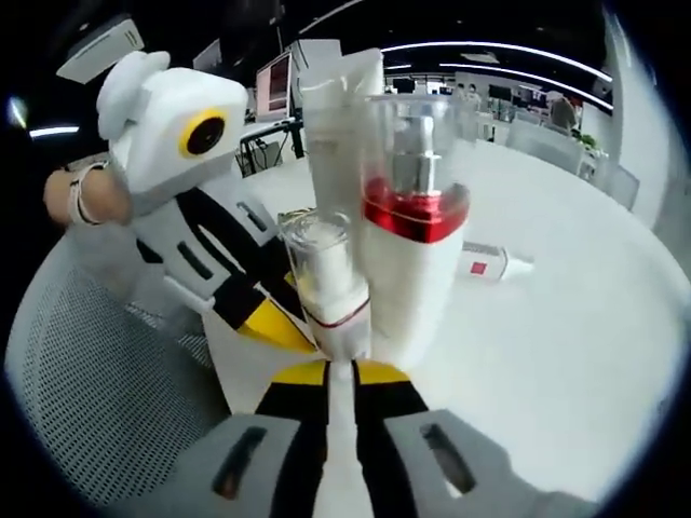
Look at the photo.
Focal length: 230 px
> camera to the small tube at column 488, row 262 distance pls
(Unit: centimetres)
Maybe 19.0 centimetres.
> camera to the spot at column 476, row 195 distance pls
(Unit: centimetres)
Maybe 35.1 centimetres.
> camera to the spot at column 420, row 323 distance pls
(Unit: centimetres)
Maybe 10.6 centimetres.
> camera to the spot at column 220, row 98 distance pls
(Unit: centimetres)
Maybe 7.3 centimetres.
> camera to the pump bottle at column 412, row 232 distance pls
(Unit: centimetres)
Maybe 7.4 centimetres.
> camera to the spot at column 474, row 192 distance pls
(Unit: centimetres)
Maybe 36.2 centimetres.
